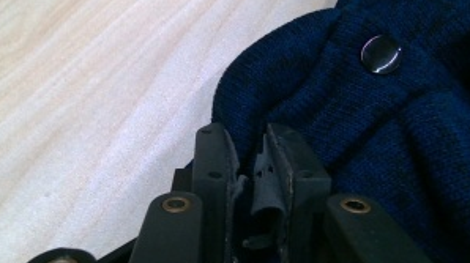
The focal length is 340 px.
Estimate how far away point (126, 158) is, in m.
0.125
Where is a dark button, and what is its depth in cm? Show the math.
Pixel: (379, 54)
Endpoints: (368, 41), (395, 68)
Size in pixels = √((395 − 368)² + (68 − 41)²) = 38 px
Real size ≈ 1.0 cm
Distance from the camera = focal length × real size / size in pixels = 340 × 1.0 / 38 = 8.9 cm
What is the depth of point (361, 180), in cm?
8.6
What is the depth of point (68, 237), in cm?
11.7
